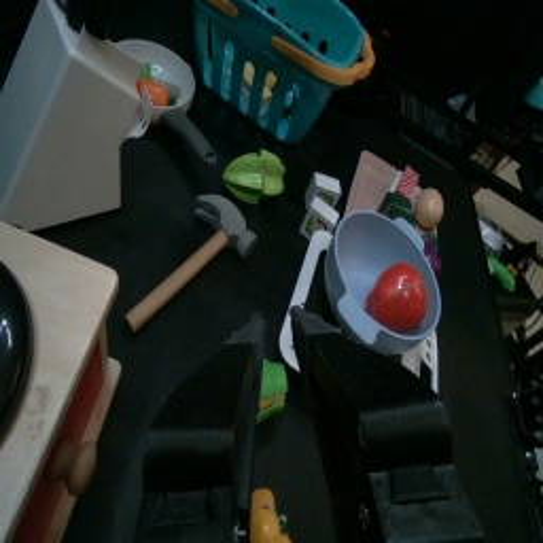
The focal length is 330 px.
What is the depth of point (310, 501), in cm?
24.8
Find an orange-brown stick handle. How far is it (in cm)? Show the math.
Location: (158, 298)
Opposite edges: (130, 324), (223, 234)
Size in pixels = √((223 - 130)² + (324 - 234)²) = 129 px
True size ≈ 10.3 cm
Distance from the camera = focal length × true size / size in pixels = 330 × 10.3 / 129 = 26.3 cm
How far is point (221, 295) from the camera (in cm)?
30.2
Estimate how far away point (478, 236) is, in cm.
48.7
